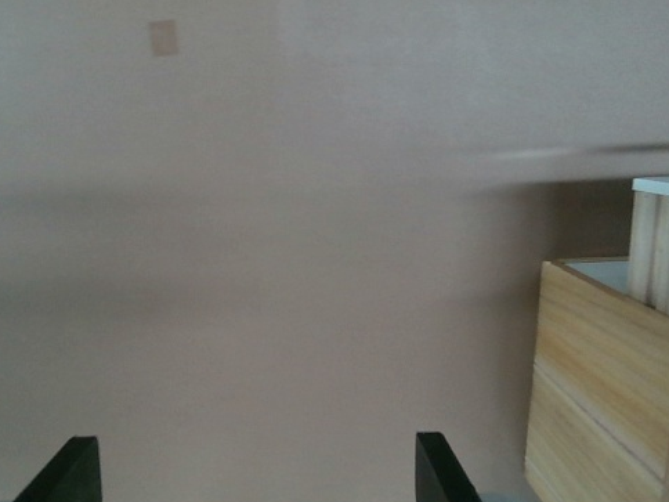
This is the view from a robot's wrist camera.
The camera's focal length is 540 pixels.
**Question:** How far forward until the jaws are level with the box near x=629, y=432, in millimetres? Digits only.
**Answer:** 248

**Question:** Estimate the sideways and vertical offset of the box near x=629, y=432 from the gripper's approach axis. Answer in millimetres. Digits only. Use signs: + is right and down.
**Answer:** (275, 111)

